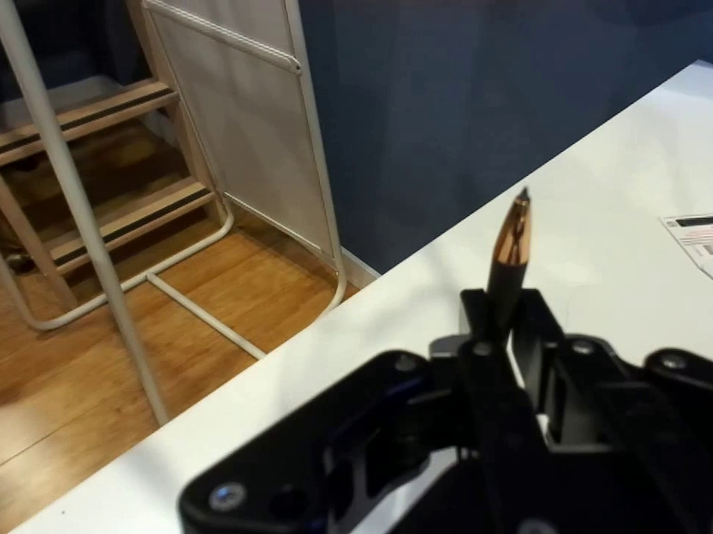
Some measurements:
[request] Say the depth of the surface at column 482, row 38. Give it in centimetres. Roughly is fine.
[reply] 74 cm.
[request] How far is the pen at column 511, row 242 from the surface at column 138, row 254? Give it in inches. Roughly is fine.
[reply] 55 in.
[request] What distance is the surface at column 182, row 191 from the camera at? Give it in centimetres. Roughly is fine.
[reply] 143 cm.
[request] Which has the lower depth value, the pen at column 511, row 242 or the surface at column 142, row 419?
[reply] The pen at column 511, row 242.
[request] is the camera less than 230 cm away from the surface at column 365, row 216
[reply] Yes.
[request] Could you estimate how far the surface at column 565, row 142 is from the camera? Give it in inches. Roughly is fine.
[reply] 29 in.
